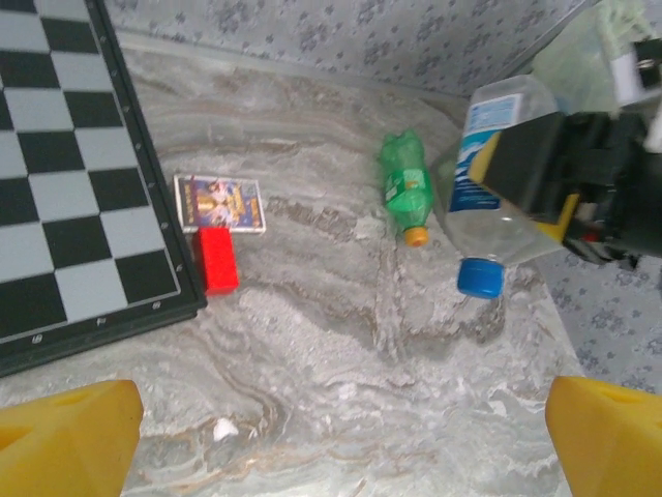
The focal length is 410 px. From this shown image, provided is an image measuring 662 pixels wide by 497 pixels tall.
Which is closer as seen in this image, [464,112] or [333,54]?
[333,54]

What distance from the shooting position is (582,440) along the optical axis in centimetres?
8.1

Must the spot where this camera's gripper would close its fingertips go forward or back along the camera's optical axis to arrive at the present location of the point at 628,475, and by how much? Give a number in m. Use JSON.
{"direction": "back", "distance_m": 0.025}

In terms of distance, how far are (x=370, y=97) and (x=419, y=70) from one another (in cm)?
13.5

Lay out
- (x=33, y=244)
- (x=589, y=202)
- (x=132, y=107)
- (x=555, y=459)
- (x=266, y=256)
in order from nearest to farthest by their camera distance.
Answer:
1. (x=589, y=202)
2. (x=33, y=244)
3. (x=132, y=107)
4. (x=266, y=256)
5. (x=555, y=459)

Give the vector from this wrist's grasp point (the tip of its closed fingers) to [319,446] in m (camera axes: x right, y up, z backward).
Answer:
(-0.018, -0.155, -0.297)

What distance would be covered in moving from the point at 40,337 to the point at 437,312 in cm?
42.7

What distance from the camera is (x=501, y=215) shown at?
26.1cm

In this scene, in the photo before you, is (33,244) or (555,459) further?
(555,459)

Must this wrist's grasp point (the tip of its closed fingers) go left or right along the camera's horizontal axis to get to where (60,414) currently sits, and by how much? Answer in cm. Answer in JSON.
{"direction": "left", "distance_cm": 5.1}

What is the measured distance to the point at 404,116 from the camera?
66.0 cm

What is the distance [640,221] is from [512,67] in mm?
661

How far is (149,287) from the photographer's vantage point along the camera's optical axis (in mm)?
324

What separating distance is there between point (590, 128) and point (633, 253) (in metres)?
0.07

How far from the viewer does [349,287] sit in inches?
18.78

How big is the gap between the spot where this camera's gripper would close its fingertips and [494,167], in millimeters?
201

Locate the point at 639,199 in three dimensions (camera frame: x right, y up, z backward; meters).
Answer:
(0.158, 0.026, -0.209)

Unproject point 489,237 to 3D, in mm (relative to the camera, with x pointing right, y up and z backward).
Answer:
(103, 8, -271)

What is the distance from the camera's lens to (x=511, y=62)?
754 millimetres

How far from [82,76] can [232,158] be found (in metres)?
0.16

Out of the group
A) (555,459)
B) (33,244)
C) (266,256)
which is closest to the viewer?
(33,244)

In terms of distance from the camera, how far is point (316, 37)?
0.56m

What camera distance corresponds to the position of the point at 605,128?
0.21 m

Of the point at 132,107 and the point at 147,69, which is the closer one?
the point at 132,107

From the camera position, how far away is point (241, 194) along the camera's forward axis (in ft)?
1.40

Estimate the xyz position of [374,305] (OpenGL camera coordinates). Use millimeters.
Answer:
(47, -68, -487)

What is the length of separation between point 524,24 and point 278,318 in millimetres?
628
